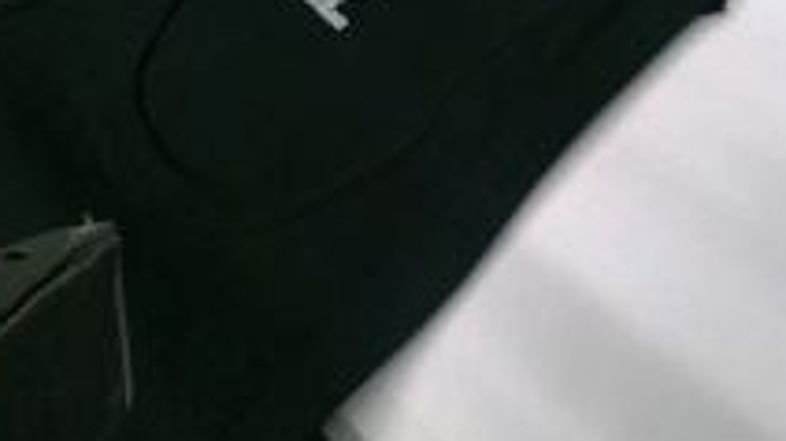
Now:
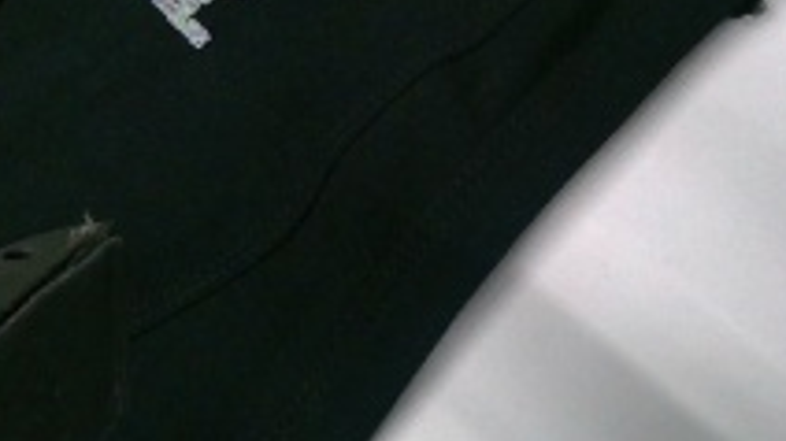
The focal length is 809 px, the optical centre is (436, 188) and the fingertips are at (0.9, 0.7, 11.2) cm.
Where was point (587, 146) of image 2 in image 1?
[610, 92]
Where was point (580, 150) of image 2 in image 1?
[605, 95]
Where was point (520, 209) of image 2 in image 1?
[563, 135]
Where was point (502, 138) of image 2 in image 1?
[554, 88]
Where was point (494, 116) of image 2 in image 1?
[549, 74]
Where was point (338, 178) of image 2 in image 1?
[443, 112]
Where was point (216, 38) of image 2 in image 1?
[352, 24]
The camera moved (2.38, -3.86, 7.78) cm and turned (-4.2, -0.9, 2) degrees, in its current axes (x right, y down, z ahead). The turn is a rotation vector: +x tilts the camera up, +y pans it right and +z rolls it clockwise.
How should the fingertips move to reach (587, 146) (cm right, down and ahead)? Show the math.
In image 1: (610, 92)
Lens distortion: small
Corrected for the turn = (610, 92) rotated by (4.2, 0.9, -2) degrees = (621, 24)
Shift in y = 24 - 146 = -122 px
Pixels from centre = 24 - 188 = -164 px
Depth = (focal length × move down - pixels from centre × move ahead) / shift = (809 × (-3.86) - (-164) × 7.78) / (-122) = (-3122.74 - (-1275.92)) / (-122) = -1846.82 / (-122) = 15.1 cm
Right of the camera = (x - centre x) × depth / focal length = (587 - 436) × 15.1 / 809 = 2.8 cm
Down from the camera = (y - centre y) × depth / focal length = (146 - 188) × 15.1 / 809 = -0.8 cm
Offset = (right, down, depth) - fingertips = (2.8, -0.8, 15.1) - (0.9, 0.7, 11.2) = (1.9, -1.5, 3.9) cm
Is that point where the fingertips would close? no
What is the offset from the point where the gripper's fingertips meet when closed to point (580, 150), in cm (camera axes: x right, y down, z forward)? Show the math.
In image 1: (605, 95)
Lens distortion: small
Corrected for the turn = (605, 95) rotated by (4.2, 0.9, -2) degrees = (616, 28)
Shift in y = 28 - 150 = -122 px
Pixels from centre = 28 - 188 = -160 px
Depth = (focal length × move down - pixels from centre × move ahead) / shift = (809 × (-3.86) - (-160) × 7.78) / (-122) = (-3122.74 - (-1244.8)) / (-122) = -1877.94 / (-122) = 15.4 cm
Right of the camera = (x - centre x) × depth / focal length = (580 - 436) × 15.4 / 809 = 2.7 cm
Down from the camera = (y - centre y) × depth / focal length = (150 - 188) × 15.4 / 809 = -0.7 cm
Offset = (right, down, depth) - fingertips = (2.7, -0.7, 15.4) - (0.9, 0.7, 11.2) = (1.8, -1.4, 4.2) cm
Is that point where the fingertips would close? no
